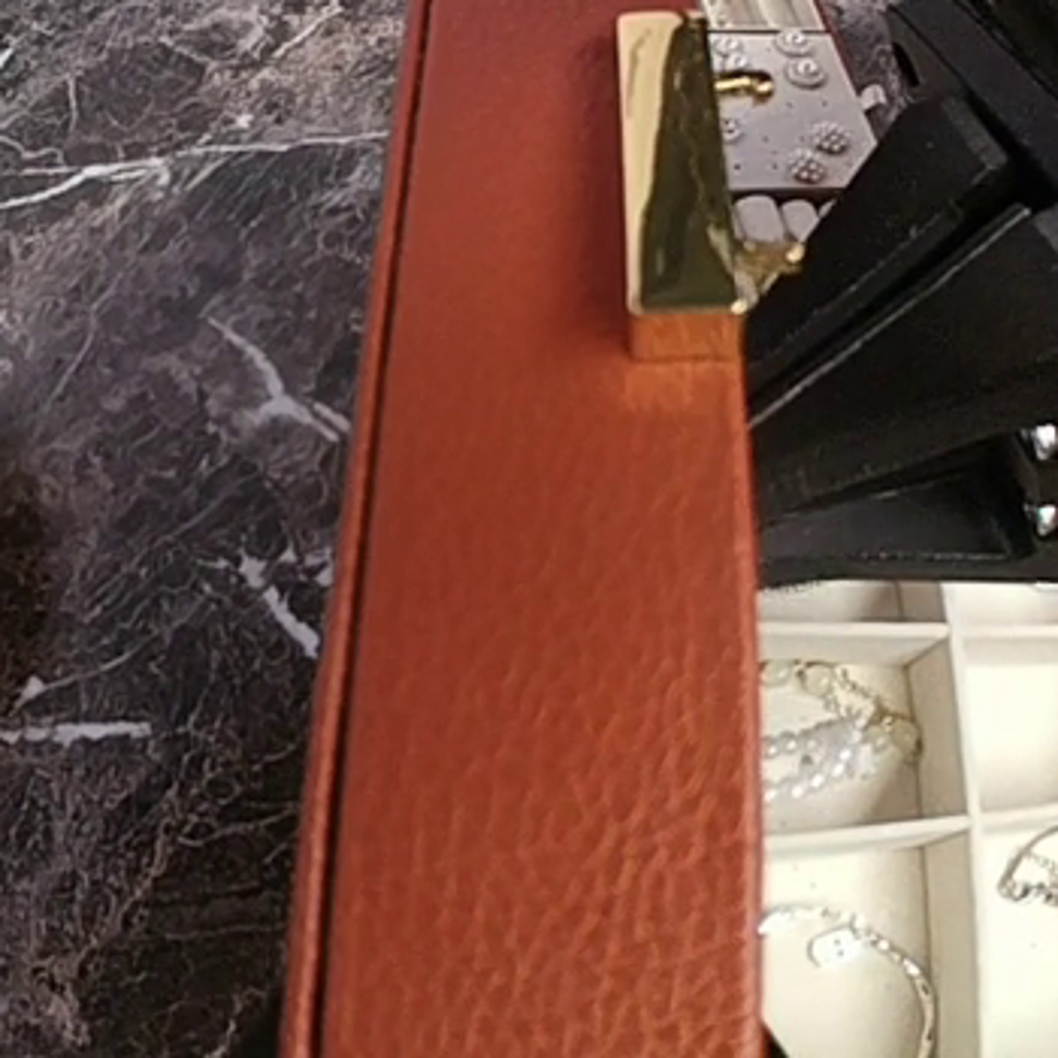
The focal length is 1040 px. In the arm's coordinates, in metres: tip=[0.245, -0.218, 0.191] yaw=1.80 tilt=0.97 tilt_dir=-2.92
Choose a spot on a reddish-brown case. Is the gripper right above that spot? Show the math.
Reddish-brown case: pixel (527, 872)
Spot straight below the gripper: (504, 964)
Error right in the picture ≈ 0.001 m
Error up in the picture ≈ 0.005 m
Picture right, in the arm's axes = (cos(yaw), sin(yaw)) = (cos(1.80), sin(1.80)) = (-0.227, 0.974)
Picture up, in the arm's axes = (-sin(yaw), cos(yaw)) = (-0.974, -0.227)
Move = error right × picture right + error up × picture up = 0.001 × (-0.227, 0.974) + 0.005 × (-0.974, -0.227) = (-0.005, 0.000) m
Goal = tip + move = (0.245, -0.218) + (-0.005, 0.000) = (0.240, -0.218) m
Length of the move = √((-0.005)² + 0.000²) = 0.005 m
Lined up (within 0.02 m)? 0.005 < 0.02, so yes
